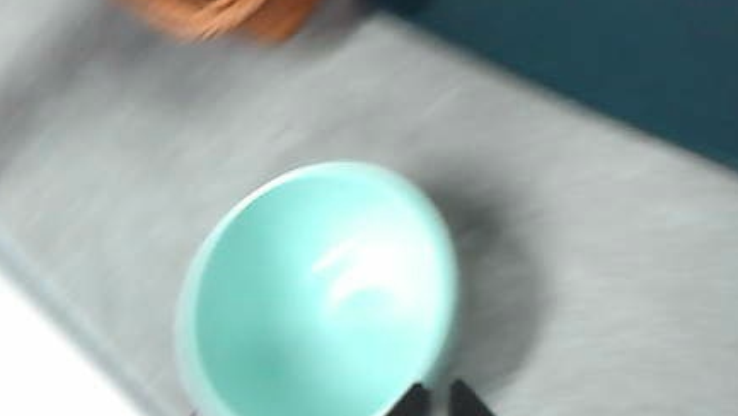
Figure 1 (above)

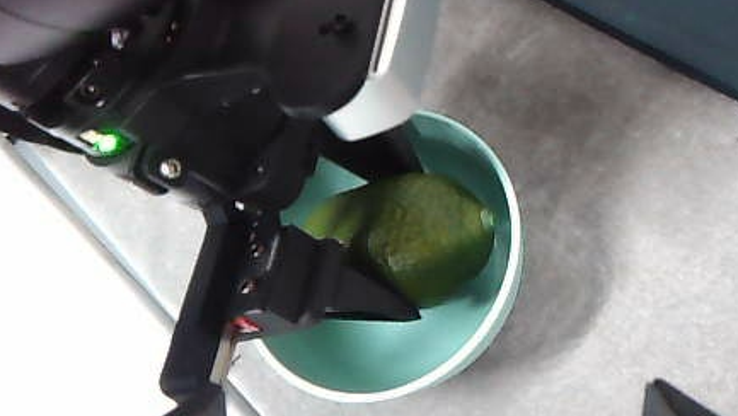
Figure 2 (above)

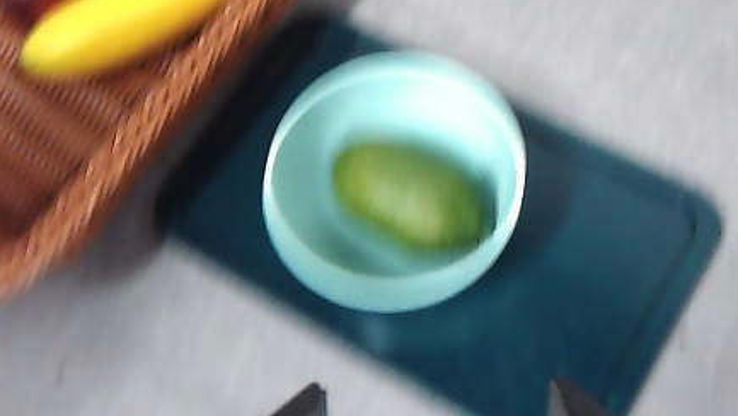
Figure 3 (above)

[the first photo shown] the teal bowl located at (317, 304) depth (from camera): 37.1 centimeters
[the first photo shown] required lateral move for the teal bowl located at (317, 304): Left
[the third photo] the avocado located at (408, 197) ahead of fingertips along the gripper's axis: 22.7 centimeters
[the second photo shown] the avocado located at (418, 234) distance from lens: 27.7 centimeters
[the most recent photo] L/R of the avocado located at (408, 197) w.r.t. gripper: Left
